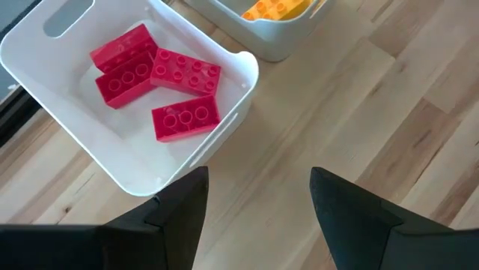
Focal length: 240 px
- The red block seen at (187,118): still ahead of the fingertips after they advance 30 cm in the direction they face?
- no
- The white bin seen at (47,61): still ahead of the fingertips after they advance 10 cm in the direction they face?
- yes
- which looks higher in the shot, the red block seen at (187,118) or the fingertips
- The red block seen at (187,118) is higher in the shot.
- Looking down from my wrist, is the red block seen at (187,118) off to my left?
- yes
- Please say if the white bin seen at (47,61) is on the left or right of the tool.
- For alignment with the white bin seen at (47,61), the direction of travel is left.
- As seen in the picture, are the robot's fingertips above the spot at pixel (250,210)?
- Yes.
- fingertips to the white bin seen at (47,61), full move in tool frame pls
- The TCP reaches the white bin seen at (47,61) after a tool-frame translation of 21.2 cm to the left, 4.5 cm up and 16.3 cm forward.
